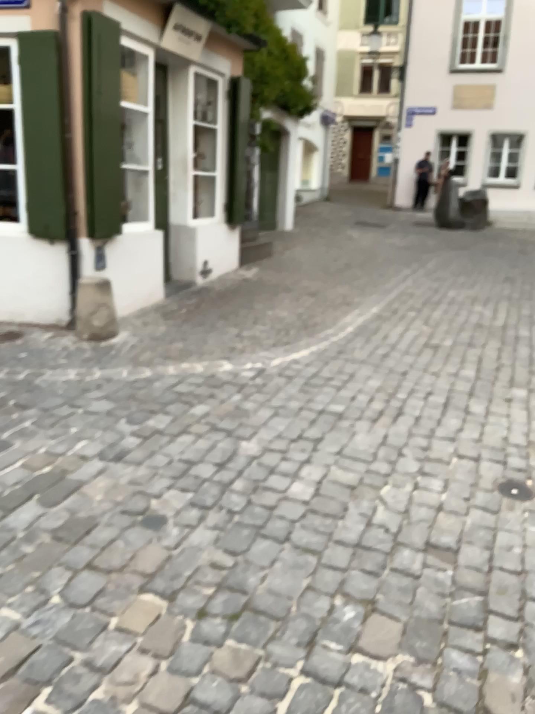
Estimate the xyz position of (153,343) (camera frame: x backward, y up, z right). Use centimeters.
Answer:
(-474, 9, -91)

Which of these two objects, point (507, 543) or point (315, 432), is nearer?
point (507, 543)

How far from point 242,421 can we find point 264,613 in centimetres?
152

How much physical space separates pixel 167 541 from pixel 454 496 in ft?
4.39

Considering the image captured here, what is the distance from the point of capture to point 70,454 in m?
3.02

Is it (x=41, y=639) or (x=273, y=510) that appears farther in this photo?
(x=273, y=510)

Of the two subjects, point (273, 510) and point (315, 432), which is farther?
point (315, 432)

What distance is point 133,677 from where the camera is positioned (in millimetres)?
1766

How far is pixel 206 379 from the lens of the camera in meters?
4.06

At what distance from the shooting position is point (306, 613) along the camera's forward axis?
206 cm

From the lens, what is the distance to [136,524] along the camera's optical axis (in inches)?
98.3

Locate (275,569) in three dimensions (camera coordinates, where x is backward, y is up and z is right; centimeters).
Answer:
(-227, -81, 3)

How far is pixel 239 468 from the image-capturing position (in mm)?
2963

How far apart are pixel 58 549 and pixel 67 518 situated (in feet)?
0.67

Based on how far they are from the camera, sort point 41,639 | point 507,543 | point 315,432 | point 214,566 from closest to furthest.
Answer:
point 41,639 → point 214,566 → point 507,543 → point 315,432

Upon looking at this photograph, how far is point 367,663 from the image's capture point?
1.86 m

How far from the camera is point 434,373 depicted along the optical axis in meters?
4.46

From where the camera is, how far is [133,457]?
119 inches

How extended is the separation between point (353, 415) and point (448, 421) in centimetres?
57

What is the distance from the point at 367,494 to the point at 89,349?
2626mm

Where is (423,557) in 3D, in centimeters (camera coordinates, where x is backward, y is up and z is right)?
(-237, -80, 61)

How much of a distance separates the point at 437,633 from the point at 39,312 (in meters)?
4.07

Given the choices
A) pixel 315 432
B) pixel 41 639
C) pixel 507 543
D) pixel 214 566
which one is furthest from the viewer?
pixel 315 432
